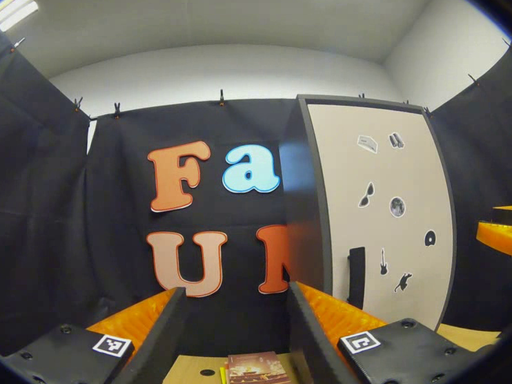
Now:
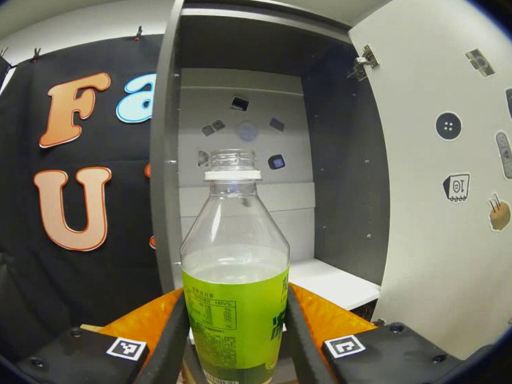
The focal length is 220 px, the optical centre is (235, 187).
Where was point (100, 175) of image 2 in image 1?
[217, 238]
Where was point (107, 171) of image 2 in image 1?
[223, 235]
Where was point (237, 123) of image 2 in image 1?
hidden
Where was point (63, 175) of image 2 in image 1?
[178, 237]
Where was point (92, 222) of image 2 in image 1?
[208, 274]
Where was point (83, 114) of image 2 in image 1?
[192, 183]
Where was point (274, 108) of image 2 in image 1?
hidden
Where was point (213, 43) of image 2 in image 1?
hidden
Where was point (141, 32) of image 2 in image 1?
[223, 96]
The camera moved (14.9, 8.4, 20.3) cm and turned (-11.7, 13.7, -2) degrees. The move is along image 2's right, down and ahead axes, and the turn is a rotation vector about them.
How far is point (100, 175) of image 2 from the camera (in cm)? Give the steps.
Same point in image 1: (217, 238)
Lens distortion: too large to triangulate
Depth ≈ 58.4 cm
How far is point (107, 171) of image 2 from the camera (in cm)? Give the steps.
Same point in image 1: (223, 235)
Lens distortion: too large to triangulate
Depth ≈ 59.0 cm
